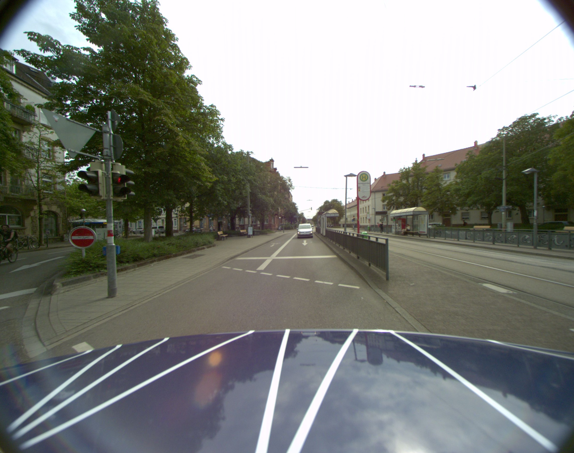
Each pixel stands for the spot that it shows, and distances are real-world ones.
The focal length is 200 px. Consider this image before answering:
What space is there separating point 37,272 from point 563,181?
121 ft

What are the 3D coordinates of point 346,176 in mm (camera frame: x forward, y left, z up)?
(10664, -3097, 2741)

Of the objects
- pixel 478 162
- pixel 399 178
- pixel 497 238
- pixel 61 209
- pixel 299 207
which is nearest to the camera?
pixel 497 238

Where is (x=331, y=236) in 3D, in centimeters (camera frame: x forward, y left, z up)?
(1542, -330, -60)

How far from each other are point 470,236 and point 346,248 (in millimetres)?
11175

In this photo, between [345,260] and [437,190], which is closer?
[345,260]

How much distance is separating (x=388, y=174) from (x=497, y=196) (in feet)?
107

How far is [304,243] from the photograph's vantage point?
53.1 feet

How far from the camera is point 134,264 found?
775cm

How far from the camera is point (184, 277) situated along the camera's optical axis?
680 centimetres

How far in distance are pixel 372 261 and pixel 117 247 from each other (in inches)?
334

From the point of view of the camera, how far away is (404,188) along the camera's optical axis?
44.7m

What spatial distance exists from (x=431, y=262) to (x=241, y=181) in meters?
15.8

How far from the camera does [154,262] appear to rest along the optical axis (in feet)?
26.9

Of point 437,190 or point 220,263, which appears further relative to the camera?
point 437,190

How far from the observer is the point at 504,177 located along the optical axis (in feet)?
67.9

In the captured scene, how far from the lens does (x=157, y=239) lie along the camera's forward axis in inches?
621

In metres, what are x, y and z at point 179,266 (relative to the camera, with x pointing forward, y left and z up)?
(8.29, 4.45, -1.56)

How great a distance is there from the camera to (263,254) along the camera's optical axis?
1174 cm

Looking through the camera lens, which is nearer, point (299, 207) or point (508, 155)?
point (508, 155)

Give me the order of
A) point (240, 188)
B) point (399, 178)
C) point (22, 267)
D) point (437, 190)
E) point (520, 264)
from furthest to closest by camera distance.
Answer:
point (399, 178), point (437, 190), point (240, 188), point (22, 267), point (520, 264)

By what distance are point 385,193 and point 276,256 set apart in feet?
181

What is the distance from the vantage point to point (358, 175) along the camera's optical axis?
26.1 ft
